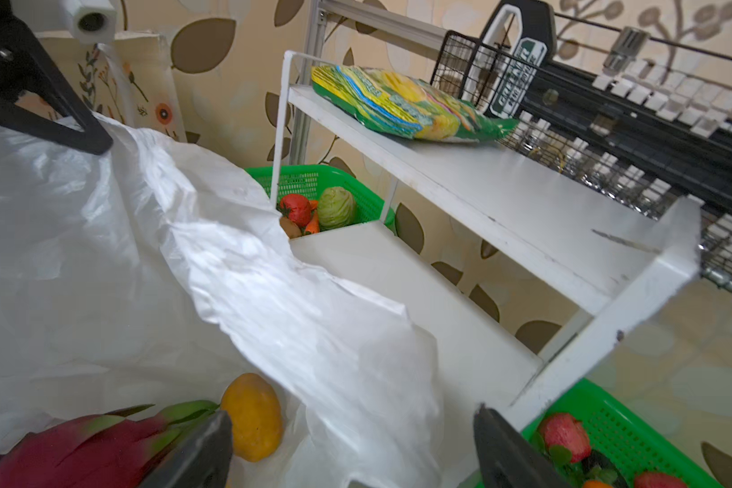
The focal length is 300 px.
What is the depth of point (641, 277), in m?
0.116
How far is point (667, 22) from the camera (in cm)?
34.9
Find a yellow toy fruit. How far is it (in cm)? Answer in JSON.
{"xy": [250, 402], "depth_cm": 33.0}
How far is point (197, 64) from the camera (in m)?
0.630
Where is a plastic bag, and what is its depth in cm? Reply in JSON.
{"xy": [390, 100], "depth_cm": 22.3}
